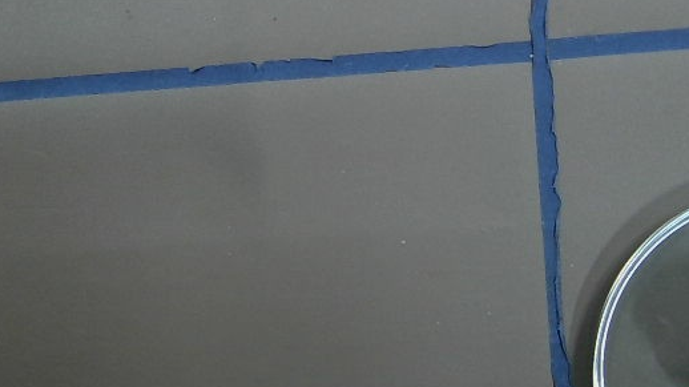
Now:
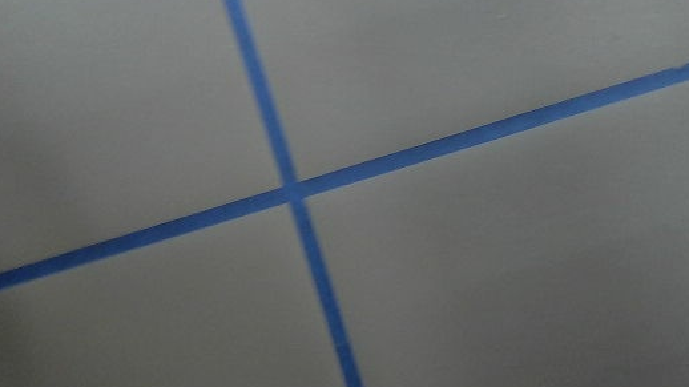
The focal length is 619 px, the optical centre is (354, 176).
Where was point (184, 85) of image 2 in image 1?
out of view
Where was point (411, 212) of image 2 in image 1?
out of view
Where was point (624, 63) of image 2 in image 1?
[132, 49]
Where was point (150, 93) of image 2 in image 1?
out of view
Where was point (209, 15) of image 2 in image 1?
out of view
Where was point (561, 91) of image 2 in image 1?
[55, 65]
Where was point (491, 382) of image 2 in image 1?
out of view
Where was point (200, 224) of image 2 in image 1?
out of view
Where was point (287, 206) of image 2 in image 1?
out of view
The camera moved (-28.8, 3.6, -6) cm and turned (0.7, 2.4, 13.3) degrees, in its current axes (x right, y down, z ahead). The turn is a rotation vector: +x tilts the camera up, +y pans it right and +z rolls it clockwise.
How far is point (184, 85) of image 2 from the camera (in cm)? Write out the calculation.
In image 1: out of view, so can't triangulate
Depth by eye ≈ 36.0 cm
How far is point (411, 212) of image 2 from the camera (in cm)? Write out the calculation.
In image 1: out of view, so can't triangulate
Depth by eye ≈ 35.9 cm
